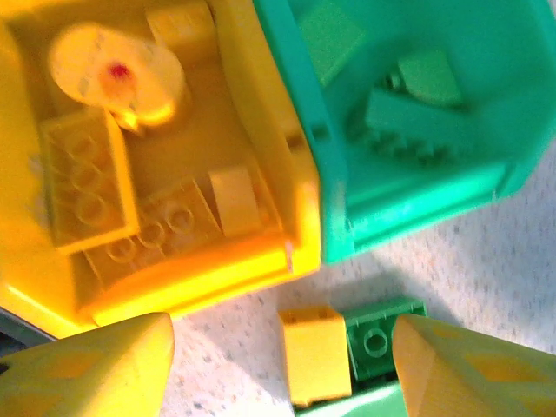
Which half, bottom or top, does the green bin near (452,191) occupy after the frame is given a three-quarter turn anticlockwise? bottom
Which direction in the camera image, left or right, would you advise sending the gripper so it ends up nearer the green brick near (380,337)? right
If the gripper's shell got scuffed by the green brick near (380,337), which side, right or left in the camera's view, would the scuff least likely be on? left
